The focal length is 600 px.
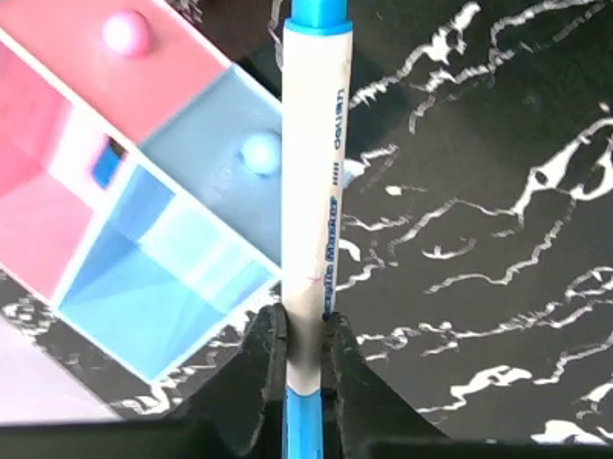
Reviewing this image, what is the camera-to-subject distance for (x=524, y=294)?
0.278m

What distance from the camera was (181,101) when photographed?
250 mm

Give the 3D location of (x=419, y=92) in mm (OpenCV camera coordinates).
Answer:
(46, -56, 243)

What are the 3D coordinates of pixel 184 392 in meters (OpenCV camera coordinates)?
(-0.102, 0.137, 0.498)

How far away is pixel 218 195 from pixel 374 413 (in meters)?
0.160

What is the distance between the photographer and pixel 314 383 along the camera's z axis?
0.317 feet

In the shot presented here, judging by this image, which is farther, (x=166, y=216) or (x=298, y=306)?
(x=166, y=216)

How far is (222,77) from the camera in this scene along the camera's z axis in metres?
0.264

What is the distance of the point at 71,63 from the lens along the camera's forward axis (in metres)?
0.229

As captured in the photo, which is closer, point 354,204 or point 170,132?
point 170,132

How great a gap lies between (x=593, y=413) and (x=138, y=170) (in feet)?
0.837

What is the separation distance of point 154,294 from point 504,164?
9.14 inches

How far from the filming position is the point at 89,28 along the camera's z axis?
24.1cm

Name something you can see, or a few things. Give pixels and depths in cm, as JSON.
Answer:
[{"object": "blue-capped white marker", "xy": [317, 167], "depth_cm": 12.2}]

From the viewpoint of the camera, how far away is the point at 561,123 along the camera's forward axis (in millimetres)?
224

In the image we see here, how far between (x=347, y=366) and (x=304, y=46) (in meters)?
0.059

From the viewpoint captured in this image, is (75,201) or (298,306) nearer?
(298,306)

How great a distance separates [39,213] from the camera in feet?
1.209
